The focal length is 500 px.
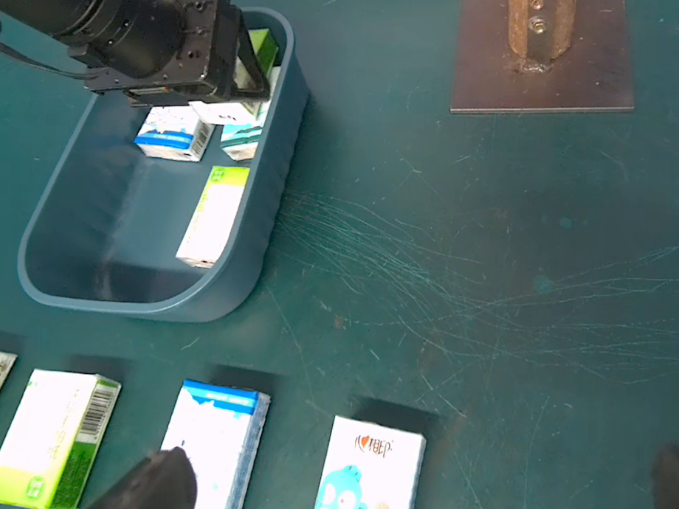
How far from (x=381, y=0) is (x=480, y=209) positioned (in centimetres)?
24.5

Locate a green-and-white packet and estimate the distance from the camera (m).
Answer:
[213,217], 0.394 m

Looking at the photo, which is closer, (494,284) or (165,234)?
(494,284)

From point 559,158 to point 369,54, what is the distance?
20.1 cm

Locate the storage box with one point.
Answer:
(157, 312)

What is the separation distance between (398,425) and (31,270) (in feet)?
0.885

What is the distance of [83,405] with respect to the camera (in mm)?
371

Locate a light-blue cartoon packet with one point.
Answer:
(172, 131)

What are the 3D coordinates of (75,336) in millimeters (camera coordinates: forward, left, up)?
(426, 199, -56)

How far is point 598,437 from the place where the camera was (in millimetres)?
284

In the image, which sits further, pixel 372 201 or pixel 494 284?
pixel 372 201

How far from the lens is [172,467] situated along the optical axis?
9.9cm

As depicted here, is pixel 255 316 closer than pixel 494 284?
No

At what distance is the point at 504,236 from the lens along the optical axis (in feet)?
1.141

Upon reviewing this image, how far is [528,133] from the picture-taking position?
0.372 metres

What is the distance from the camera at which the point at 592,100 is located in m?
0.364

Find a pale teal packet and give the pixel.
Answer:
[243,139]

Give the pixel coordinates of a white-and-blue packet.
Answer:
(218, 459)

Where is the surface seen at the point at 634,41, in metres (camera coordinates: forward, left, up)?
(0.375, -0.250, 0.168)

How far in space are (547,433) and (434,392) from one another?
7.2 cm

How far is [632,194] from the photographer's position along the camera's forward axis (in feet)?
1.079

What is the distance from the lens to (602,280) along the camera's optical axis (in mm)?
315

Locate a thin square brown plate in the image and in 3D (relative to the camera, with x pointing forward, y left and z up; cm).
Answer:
(542,82), at (38.5, -17.0, 13.5)
